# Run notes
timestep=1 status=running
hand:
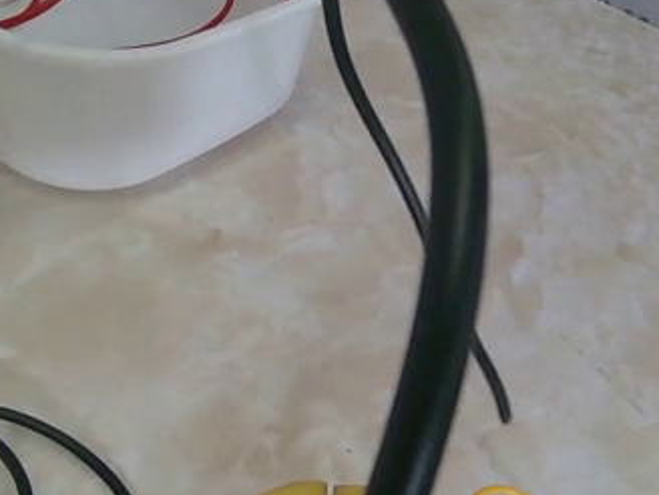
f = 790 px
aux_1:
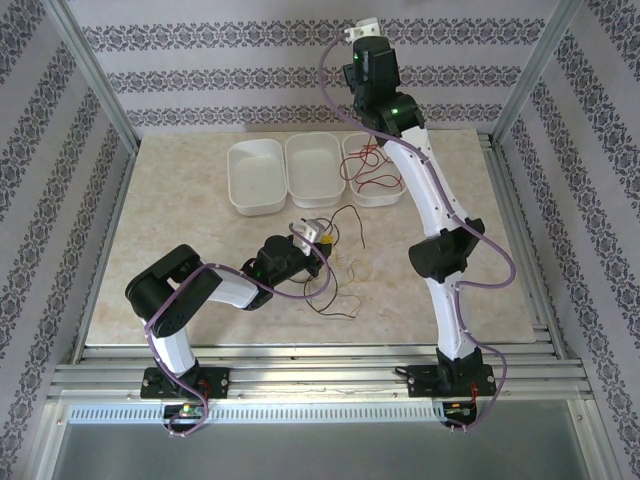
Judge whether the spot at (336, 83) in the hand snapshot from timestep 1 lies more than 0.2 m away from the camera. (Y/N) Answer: Y
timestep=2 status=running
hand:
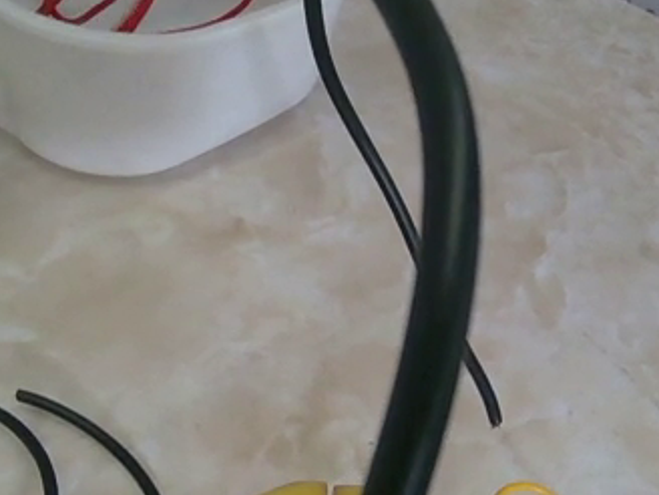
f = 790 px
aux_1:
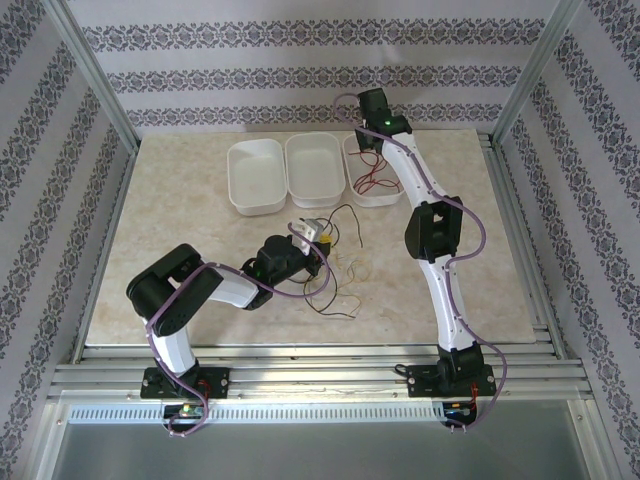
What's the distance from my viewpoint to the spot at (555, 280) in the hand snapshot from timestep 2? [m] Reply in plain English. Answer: 0.296 m.
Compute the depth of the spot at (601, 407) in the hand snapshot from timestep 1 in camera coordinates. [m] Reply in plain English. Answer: Roughly 0.257 m.
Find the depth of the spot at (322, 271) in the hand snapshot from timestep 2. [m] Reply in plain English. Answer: Depth: 0.274 m.
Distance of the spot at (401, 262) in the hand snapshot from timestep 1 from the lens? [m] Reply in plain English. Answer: It's roughly 0.292 m from the lens.
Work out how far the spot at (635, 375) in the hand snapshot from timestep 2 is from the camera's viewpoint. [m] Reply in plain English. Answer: 0.267 m.
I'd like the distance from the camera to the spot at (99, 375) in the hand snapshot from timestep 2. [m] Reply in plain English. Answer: Around 0.223 m.
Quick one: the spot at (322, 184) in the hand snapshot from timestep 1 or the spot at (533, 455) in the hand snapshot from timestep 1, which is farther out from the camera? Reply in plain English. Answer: The spot at (322, 184) in the hand snapshot from timestep 1 is the farther one.
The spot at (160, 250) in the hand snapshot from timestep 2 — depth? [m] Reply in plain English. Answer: About 0.265 m from the camera.
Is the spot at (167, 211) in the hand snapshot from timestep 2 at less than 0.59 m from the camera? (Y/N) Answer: Y
